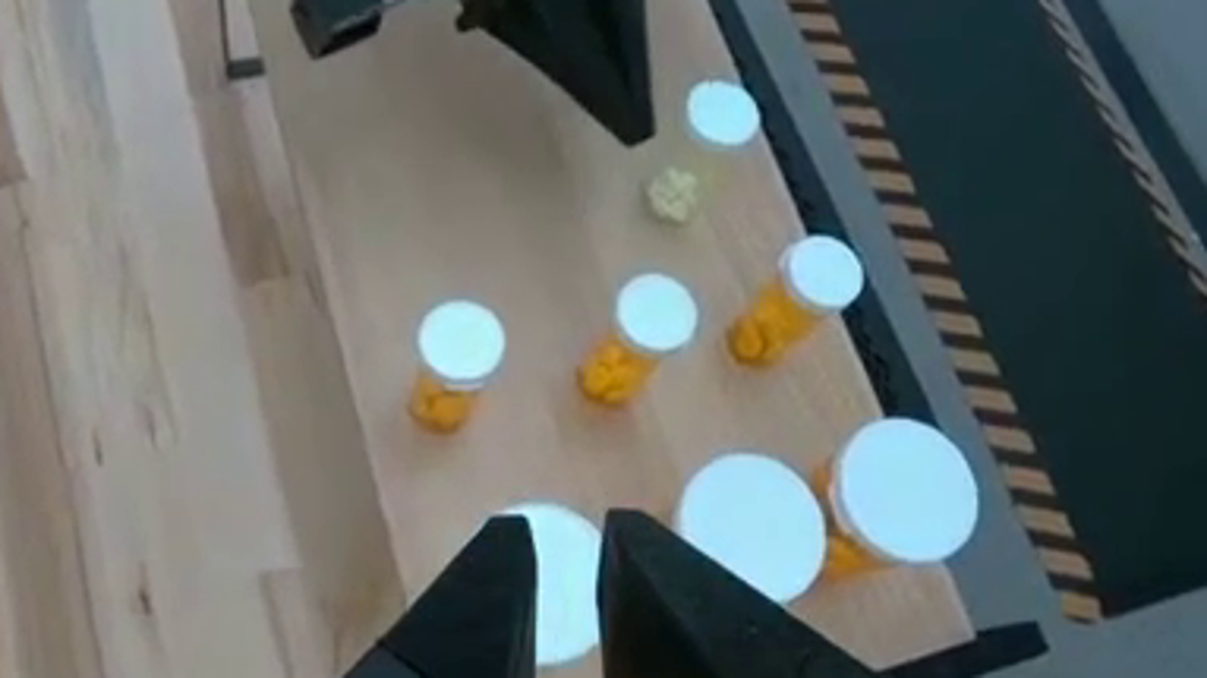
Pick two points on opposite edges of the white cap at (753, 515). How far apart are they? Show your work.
Real size ≈ 4.5 cm
Edge pixels: (694, 474), (820, 562)
Apparent size = √((820 − 694)² + (562 − 474)²) = 154 px
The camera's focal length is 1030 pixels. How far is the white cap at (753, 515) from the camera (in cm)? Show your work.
Depth = focal length × real size ÷ apparent size = 1030 × 4.5 ÷ 154 = 30.1 cm
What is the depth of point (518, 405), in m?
0.38
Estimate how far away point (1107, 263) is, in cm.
165.7
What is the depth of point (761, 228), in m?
0.42
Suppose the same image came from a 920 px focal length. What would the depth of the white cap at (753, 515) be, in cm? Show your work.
Depth = focal length × real size ÷ apparent size = 920 × 4.5 ÷ 154 = 26.9 cm
